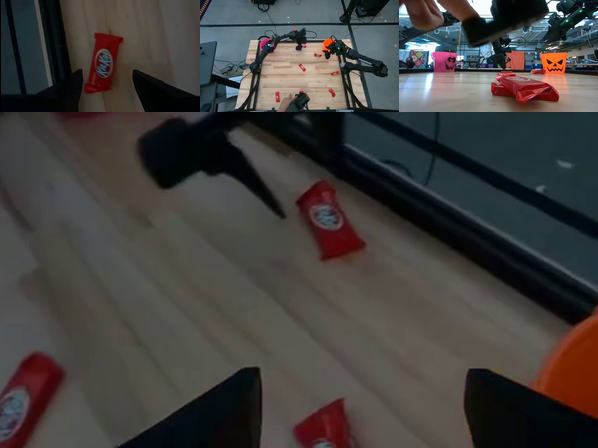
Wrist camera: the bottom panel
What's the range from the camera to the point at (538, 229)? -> 1.43 m
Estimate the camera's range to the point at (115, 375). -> 0.32 m
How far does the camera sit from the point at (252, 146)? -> 0.48 m
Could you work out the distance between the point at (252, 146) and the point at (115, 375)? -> 0.27 m
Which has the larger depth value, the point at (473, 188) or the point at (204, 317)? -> the point at (473, 188)
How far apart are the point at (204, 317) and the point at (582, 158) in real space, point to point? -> 1.72 m
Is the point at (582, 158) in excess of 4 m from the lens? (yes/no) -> no
